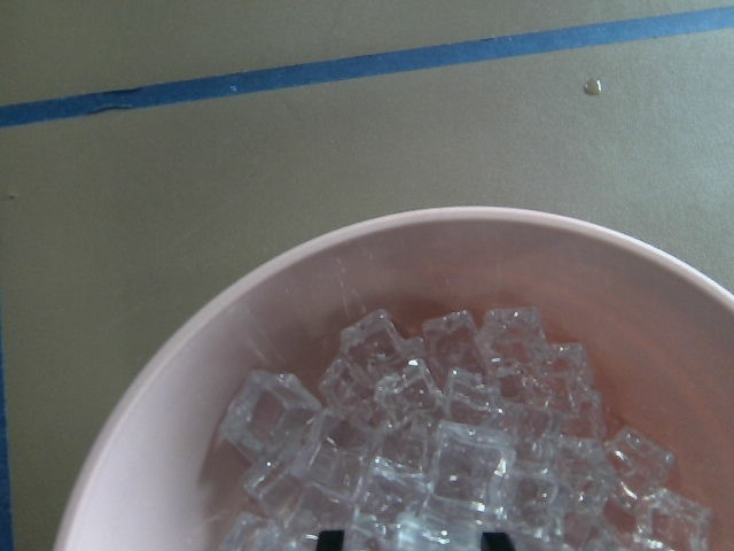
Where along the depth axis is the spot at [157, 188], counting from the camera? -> About 23.6 cm
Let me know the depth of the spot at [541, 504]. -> About 17.5 cm
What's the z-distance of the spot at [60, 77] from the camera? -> About 24.1 cm
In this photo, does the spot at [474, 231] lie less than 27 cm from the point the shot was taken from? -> Yes
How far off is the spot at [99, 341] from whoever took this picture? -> About 22.7 cm
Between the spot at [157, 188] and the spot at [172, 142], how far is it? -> About 2.2 cm
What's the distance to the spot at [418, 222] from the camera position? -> About 13.3 cm
